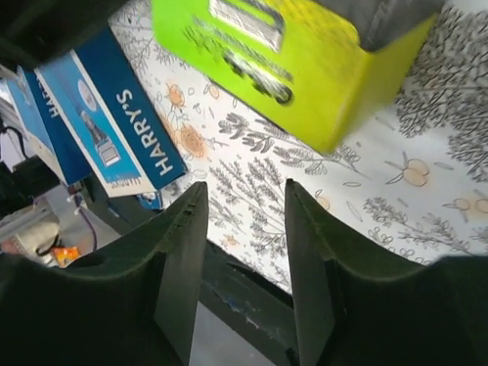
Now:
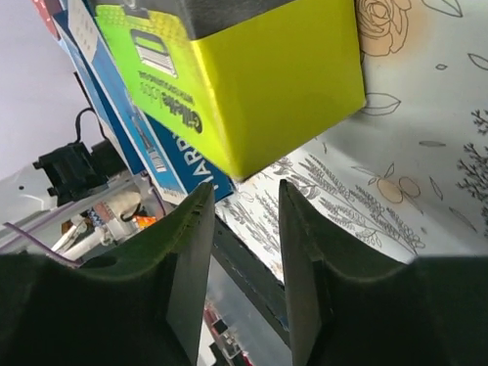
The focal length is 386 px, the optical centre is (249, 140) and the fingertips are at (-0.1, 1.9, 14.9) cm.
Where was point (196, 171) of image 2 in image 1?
[152, 153]
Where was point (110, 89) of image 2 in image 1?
[57, 88]
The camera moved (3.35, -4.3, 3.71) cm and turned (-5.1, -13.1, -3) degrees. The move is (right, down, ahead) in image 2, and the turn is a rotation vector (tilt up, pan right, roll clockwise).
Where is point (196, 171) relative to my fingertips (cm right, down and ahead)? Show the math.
Same point in image 1: (152, 153)
Lens distortion: small
Without the rotation = (152, 153) rotated by (5.1, 13.1, 3) degrees = (243, 116)
Disparity in y = 116 - 171 = -55 px
Pixels from centre = 116 - 140 = -24 px
Depth = (focal length × move down - pixels from centre × move ahead) / disparity = (386 × (-4.3) - (-24) × 3.71) / (-55) = (-1659.8 - (-89.04)) / (-55) = -1570.76 / (-55) = 28.6 cm
Right of the camera = (x - centre x) × depth / focal length = (196 - 249) × 28.6 / 386 = -3.9 cm
Down from the camera = (y - centre y) × depth / focal length = (171 - 140) × 28.6 / 386 = 2.3 cm
From the fingertips = (right, down, depth) - fingertips = (-3.9, 2.3, 28.6) - (-0.1, 1.9, 14.9) = (-3.8, 0.4, 13.7) cm
Between the fingers? no
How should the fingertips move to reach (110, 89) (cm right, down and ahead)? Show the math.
Same point in image 1: (57, 88)
Lens distortion: small
Without the rotation = (57, 88) rotated by (5.1, 13.1, 3) degrees = (159, 51)
Disparity in x = 159 - 110 = 49 px
Pixels from centre = 159 - 249 = -90 px
Depth = (focal length × move right - pixels from centre × move ahead) / disparity = (386 × 3.35 - (-90) × 3.71) / 49 = (1293.1 - (-333.9)) / 49 = 1627 / 49 = 33.2 cm
Right of the camera = (x - centre x) × depth / focal length = (110 - 249) × 33.2 / 386 = -12.0 cm
Down from the camera = (y - centre y) × depth / focal length = (89 - 140) × 33.2 / 386 = -4.4 cm
From the fingertips = (right, down, depth) - fingertips = (-12.0, -4.4, 33.2) - (-0.1, 1.9, 14.9) = (-11.9, -6.3, 18.3) cm
Between the fingers? no
